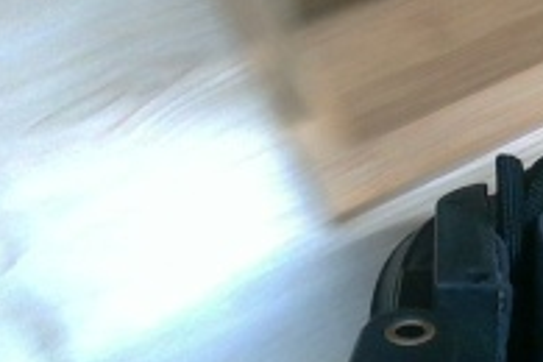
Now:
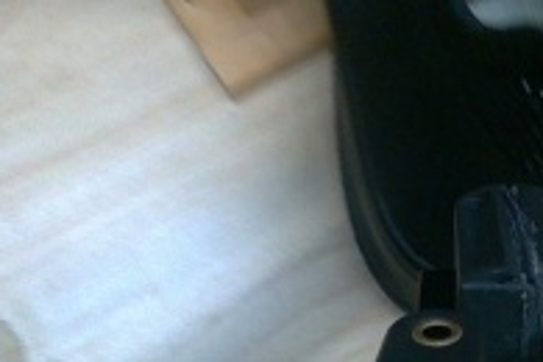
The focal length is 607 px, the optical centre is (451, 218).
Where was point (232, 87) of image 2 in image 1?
[335, 217]
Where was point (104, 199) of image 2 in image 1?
[198, 322]
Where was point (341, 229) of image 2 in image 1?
out of view
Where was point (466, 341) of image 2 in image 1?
on the gripper
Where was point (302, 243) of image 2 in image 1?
out of view
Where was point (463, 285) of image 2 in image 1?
on the gripper
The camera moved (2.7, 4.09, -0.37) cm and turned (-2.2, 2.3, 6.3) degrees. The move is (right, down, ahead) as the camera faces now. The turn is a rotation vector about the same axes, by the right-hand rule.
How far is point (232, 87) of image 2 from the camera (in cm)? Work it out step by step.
In image 1: (335, 217)
Lens distortion: small
Without the rotation = (335, 217) rotated by (2.2, -2.3, -6.3) degrees = (309, 208)
Shift in y = 208 - 87 = 121 px
Pixels from centre = 208 - 218 = -10 px
Depth = (focal length * move down - pixels from centre * move ahead) / shift = (607 * 4.09 - (-10) * (-0.37)) / 121 = (2482.63 - 3.7) / 121 = 2478.93 / 121 = 20.5 cm
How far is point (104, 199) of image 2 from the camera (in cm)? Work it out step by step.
In image 1: (198, 322)
Lens distortion: small
Without the rotation = (198, 322) rotated by (2.2, -2.3, -6.3) degrees = (183, 328)
Shift in y = 328 - 199 = 129 px
Pixels from centre = 328 - 218 = 110 px
Depth = (focal length * move down - pixels from centre * move ahead) / shift = (607 * 4.09 - 110 * (-0.37)) / 129 = (2482.63 - (-40.7)) / 129 = 2523.33 / 129 = 19.6 cm
